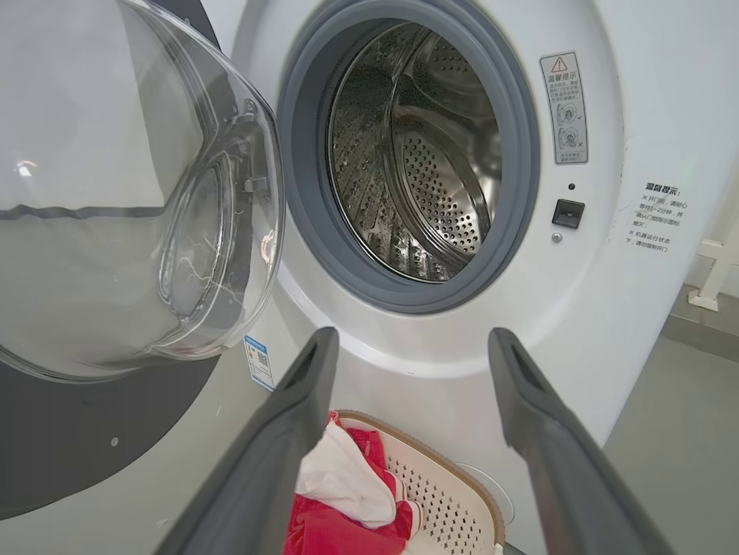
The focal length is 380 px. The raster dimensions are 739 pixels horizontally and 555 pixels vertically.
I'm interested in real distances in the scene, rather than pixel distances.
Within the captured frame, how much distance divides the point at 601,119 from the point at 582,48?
0.175ft

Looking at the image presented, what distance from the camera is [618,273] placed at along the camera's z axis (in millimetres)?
291

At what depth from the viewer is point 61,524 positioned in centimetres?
53.9

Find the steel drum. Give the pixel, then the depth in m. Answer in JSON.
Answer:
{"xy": [417, 154], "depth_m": 0.824}

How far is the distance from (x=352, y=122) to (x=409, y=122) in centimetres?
13.8

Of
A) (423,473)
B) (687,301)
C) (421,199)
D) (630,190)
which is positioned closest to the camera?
(630,190)

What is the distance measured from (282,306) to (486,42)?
17.73 inches

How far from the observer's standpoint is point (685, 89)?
23.4cm

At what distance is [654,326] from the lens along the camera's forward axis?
0.941ft

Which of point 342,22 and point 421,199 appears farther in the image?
point 421,199

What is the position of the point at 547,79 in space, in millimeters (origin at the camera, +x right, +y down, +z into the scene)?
(142, -159, 301)

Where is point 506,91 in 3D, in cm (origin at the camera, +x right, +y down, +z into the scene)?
(11.6, -15.8, 32.3)

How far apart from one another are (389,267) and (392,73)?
42.3 cm

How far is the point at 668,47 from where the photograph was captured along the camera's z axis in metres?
0.234

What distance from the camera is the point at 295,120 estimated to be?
1.639ft

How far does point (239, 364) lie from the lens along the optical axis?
87.1 cm

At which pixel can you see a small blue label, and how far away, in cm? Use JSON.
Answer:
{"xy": [260, 363], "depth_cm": 74.0}

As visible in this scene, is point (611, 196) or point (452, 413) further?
point (452, 413)

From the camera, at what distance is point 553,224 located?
33.3 cm
